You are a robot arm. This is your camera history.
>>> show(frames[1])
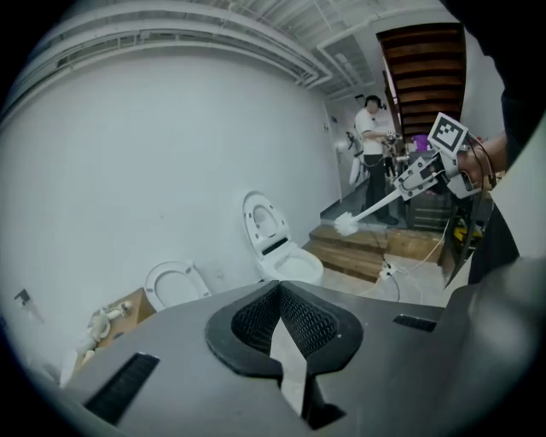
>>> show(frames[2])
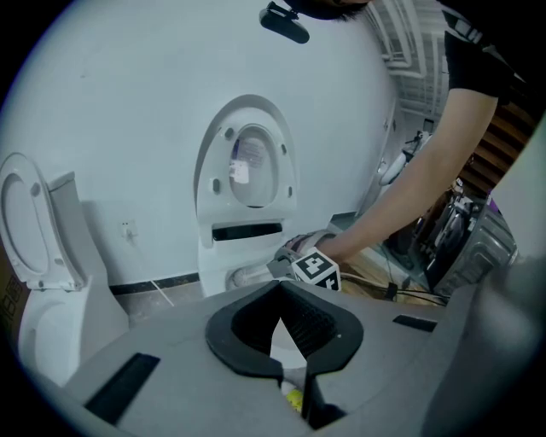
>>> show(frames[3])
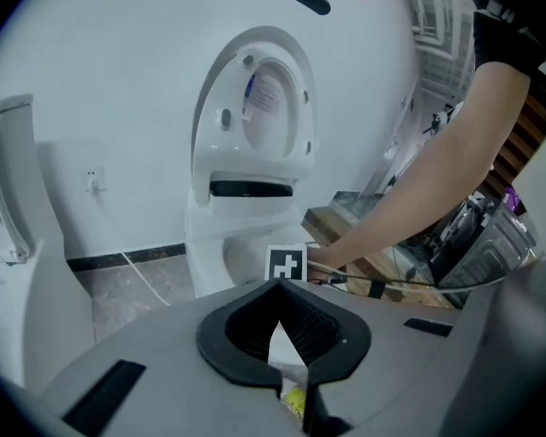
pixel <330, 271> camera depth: 0.25 m
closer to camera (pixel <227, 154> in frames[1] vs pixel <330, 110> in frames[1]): Pixel <227, 154> in frames[1]
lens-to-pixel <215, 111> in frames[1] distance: 0.89 m
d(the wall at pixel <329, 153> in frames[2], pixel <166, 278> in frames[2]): 1.38 m
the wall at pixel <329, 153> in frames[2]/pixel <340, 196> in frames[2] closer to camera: The wall at pixel <329, 153> in frames[2]
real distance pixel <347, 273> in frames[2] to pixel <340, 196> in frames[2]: 0.81 m
